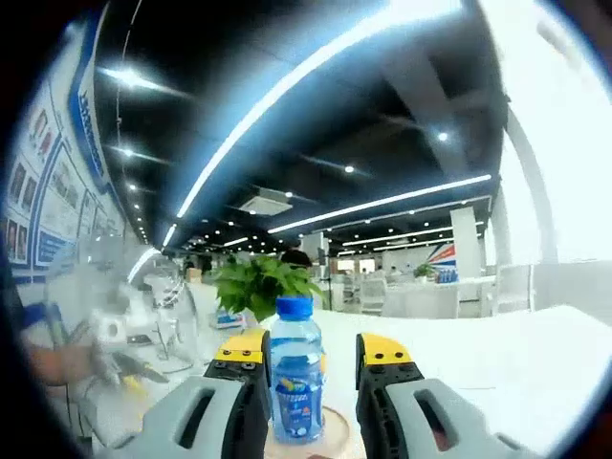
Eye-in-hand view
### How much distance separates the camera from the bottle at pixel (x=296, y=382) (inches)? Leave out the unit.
6.6

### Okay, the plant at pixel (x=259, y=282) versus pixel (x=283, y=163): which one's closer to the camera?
plant at pixel (x=259, y=282)

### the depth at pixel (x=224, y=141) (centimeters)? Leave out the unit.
243.9

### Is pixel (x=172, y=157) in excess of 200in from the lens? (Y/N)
N

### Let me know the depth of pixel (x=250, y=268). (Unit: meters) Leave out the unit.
0.622

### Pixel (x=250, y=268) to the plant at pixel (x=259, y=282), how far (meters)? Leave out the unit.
0.062

